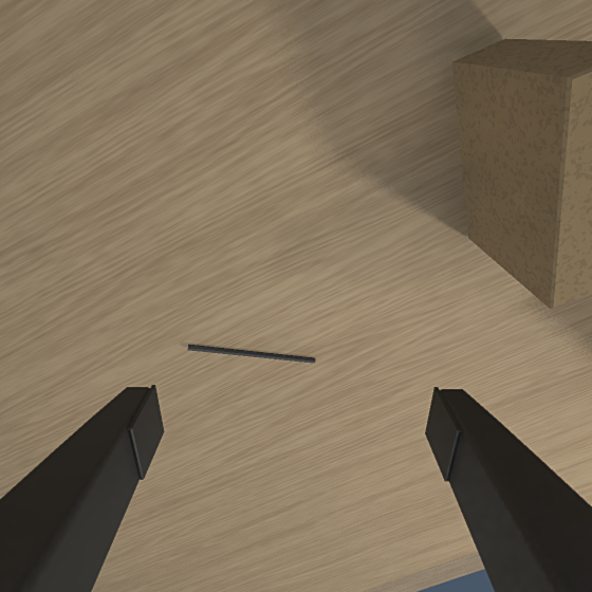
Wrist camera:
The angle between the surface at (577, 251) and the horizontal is 0 deg.
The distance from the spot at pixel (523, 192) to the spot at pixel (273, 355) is 15.1 cm.
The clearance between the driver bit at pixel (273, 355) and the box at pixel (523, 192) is 11.2 cm.
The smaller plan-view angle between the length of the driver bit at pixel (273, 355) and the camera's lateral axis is 16 deg.
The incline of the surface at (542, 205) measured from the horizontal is 90 deg.
